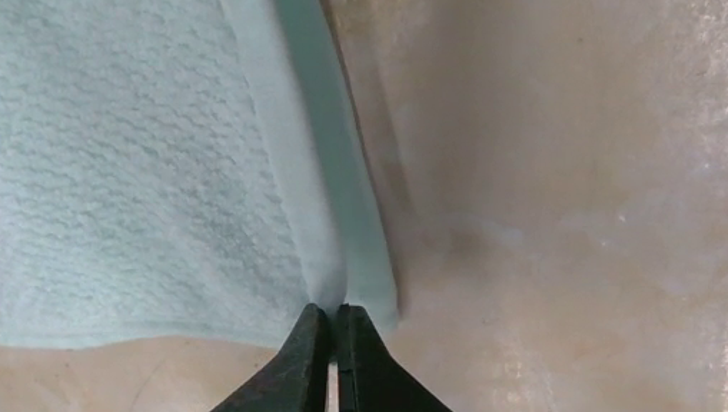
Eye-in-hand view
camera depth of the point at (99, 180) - 16.4 centimeters.
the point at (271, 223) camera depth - 15.7 centimeters.
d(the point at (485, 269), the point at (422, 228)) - 1.9 centimeters.
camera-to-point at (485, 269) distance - 15.8 centimeters.
